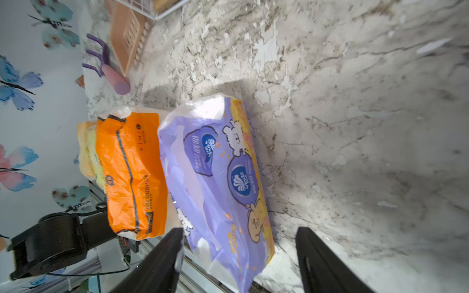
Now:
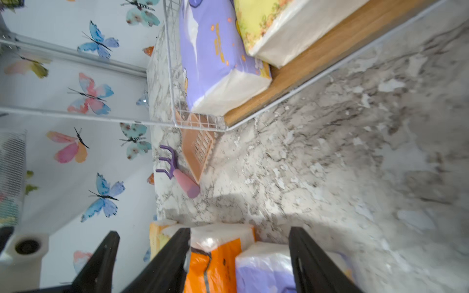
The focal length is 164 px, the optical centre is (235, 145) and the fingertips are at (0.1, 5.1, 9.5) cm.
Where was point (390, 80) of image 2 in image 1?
out of view
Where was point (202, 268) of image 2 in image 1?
[116, 129]
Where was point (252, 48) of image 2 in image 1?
out of view
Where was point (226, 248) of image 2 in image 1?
[141, 117]
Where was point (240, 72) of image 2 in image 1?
out of view
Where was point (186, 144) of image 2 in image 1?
[117, 34]
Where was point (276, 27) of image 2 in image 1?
out of view
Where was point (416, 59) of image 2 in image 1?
out of view
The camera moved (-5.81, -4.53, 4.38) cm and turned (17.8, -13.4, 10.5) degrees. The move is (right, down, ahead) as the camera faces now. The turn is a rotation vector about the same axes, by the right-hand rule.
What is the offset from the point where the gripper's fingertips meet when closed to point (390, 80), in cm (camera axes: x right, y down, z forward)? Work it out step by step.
Match in image 1: out of view, so can't triangulate
Estimated depth: about 11.1 cm
Right of the camera: about 10.5 cm
Down from the camera: about -4.1 cm
Offset = (right, down, depth) - fingertips = (10.5, -4.1, 11.1) - (0.1, 5.1, 9.5) = (10.4, -9.2, 1.6) cm
Is that point where the fingertips would close? no
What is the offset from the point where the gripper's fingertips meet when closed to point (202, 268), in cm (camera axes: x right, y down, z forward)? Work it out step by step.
Match in image 1: (116, 129)
Lens distortion: small, but non-square pixels can throw off triangulation
Estimated depth: about 16.7 cm
Right of the camera: about -3.4 cm
Down from the camera: about 11.7 cm
Offset = (right, down, depth) - fingertips = (-3.4, 11.7, 16.7) - (0.1, 5.1, 9.5) = (-3.5, 6.6, 7.2) cm
Is that point where the fingertips would close? no
